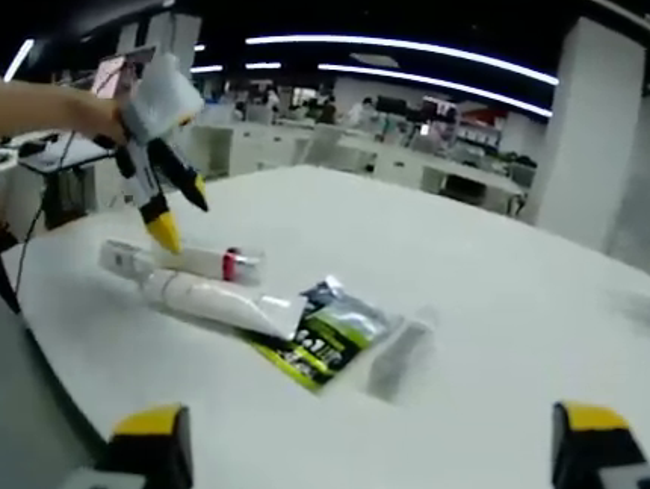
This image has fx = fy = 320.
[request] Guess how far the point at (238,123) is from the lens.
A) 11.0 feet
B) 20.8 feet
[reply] A
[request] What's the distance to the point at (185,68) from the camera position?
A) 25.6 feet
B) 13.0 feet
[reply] B
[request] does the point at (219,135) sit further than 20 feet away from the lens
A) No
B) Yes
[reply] A
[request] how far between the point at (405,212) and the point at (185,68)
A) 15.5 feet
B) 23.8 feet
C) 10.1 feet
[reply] A
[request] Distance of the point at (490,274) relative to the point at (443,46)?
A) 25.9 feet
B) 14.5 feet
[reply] B
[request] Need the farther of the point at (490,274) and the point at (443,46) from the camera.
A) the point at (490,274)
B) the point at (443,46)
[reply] B
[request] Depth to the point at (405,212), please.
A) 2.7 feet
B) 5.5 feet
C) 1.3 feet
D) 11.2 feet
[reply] A
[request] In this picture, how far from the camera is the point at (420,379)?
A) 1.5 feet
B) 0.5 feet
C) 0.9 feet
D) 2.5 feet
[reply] C
